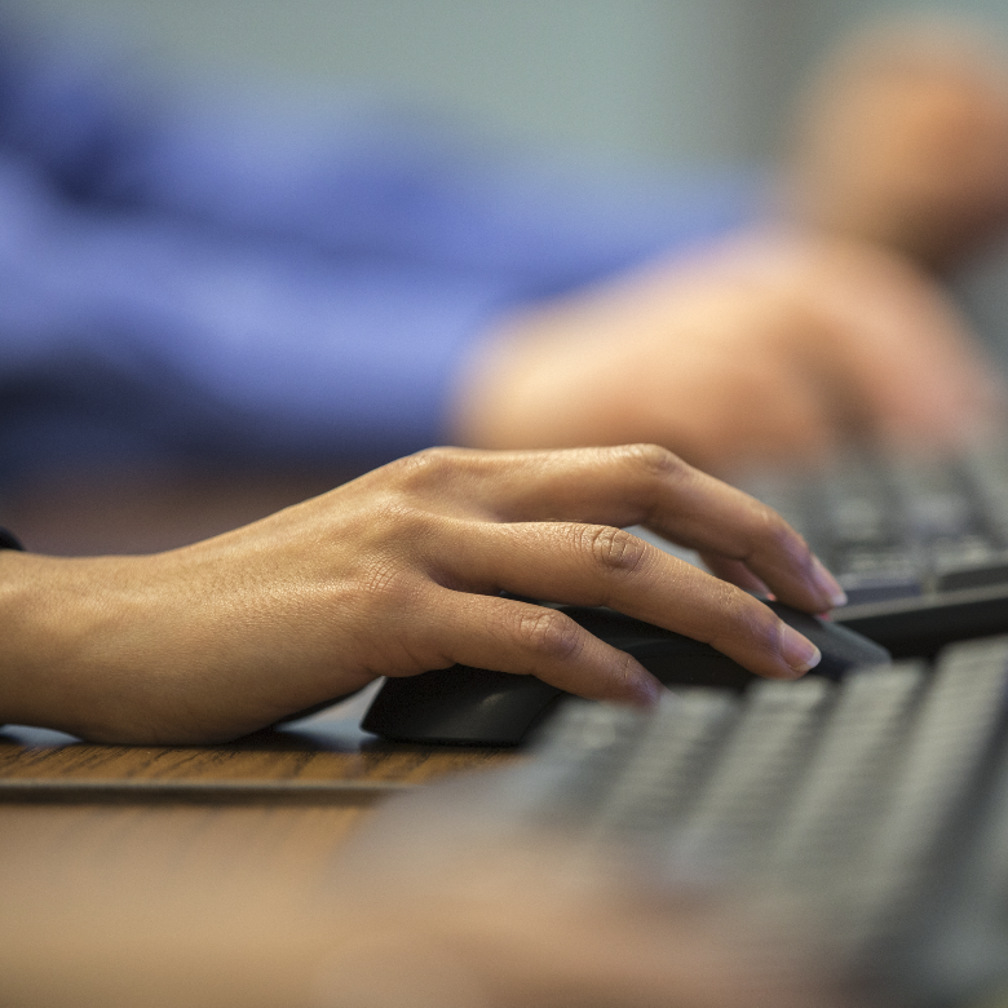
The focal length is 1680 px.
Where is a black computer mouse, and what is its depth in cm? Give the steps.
Pixel: (535, 699)
Edge pixels: (361, 723), (884, 649)
Size in the image = sqrt((884 - 361)**2 + (723 - 649)**2) = 528 px
Real size ~ 11.0 cm
Depth = focal length * real size / size in the image = 1680 * 11.0 / 528 = 35.0 cm
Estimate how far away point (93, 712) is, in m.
0.351
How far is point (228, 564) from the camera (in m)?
0.360
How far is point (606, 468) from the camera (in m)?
0.373
